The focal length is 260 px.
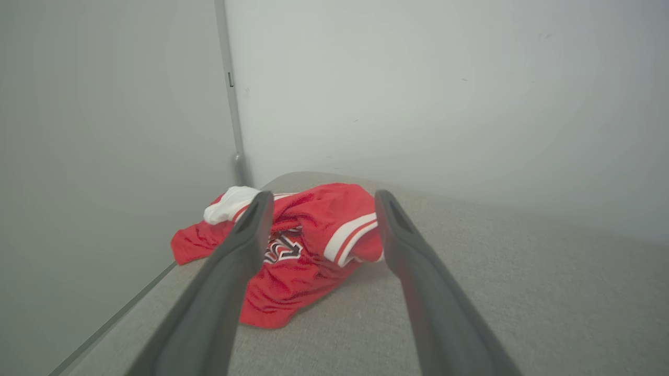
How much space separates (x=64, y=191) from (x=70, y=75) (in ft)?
0.58

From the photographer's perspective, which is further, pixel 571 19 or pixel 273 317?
pixel 571 19

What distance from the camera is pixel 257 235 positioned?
3.24 inches

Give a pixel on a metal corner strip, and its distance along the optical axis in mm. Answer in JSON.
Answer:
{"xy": [230, 105], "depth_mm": 678}

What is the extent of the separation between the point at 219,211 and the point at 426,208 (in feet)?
0.94

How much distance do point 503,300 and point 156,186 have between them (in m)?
0.62

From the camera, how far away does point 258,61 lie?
62.0 centimetres

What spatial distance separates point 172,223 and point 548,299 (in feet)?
2.23

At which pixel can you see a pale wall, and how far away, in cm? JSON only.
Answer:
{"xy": [443, 94], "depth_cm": 52.0}

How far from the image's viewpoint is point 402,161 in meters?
0.62

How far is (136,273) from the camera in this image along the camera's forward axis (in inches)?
20.50

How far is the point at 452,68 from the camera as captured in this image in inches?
19.41

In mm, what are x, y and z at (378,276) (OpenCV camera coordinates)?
(49, 103, 272)

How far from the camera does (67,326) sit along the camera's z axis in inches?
16.03

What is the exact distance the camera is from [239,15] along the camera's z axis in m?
0.58

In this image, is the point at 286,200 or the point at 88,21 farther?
the point at 88,21

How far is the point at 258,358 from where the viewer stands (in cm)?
20.6

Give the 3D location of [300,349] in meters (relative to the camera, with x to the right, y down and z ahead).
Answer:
(-0.027, 0.142, 0.211)

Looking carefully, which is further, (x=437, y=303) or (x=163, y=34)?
(x=163, y=34)

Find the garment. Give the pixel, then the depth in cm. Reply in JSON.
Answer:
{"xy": [308, 235], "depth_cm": 22.1}
